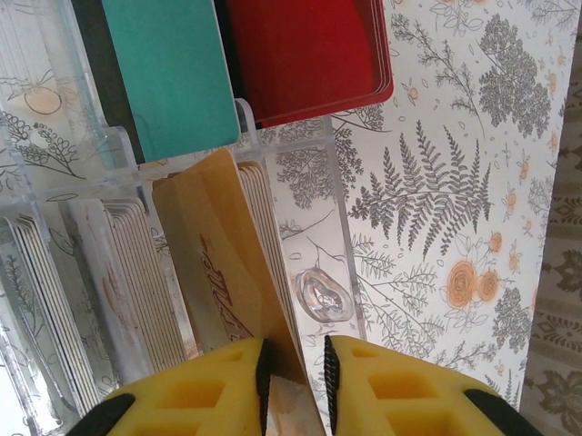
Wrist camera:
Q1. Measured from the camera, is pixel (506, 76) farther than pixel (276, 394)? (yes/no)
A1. Yes.

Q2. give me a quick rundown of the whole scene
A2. A yellow and black gripper is reaching down at a clear plastic organizer holding stacks of thin cards, with a tan stack leaning near the jaws. Teal and red items sit in the upper part of the organizer. It all rests on a white surface printed with plants, with a brown patterned fabric or floor off to the right.

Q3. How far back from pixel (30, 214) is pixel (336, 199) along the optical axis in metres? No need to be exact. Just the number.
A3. 0.08

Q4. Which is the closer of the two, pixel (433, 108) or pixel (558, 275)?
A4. pixel (433, 108)

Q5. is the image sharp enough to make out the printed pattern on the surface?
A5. Yes, it's a bit soft, but the printed plants and flowers are still easy to make out.

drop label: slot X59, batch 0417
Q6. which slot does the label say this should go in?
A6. The label says slot X59.

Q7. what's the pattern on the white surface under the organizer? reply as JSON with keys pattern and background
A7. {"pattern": "botanical print with grey ferns and leafy sprigs and orange flowers", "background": "white"}

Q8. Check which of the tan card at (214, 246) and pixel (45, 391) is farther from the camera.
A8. pixel (45, 391)

